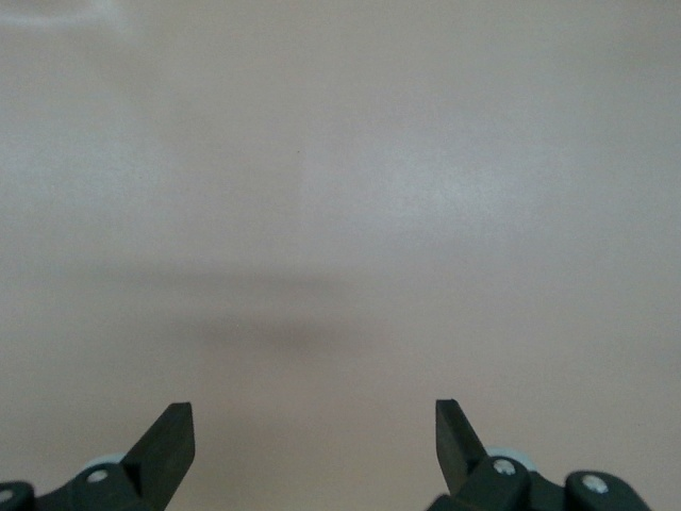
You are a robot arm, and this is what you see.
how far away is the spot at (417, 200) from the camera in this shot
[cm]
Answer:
59.9 cm.
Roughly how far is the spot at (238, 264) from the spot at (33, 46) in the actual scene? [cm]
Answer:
45.1 cm.
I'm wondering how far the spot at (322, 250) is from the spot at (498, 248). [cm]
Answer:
25.6 cm.
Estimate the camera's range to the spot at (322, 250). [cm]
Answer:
61.4 cm.
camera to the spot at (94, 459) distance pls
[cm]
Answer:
65.5 cm.
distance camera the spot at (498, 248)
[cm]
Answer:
59.8 cm.
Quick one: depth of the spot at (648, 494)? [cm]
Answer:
61.0 cm.
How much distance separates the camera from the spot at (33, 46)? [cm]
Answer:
61.6 cm.
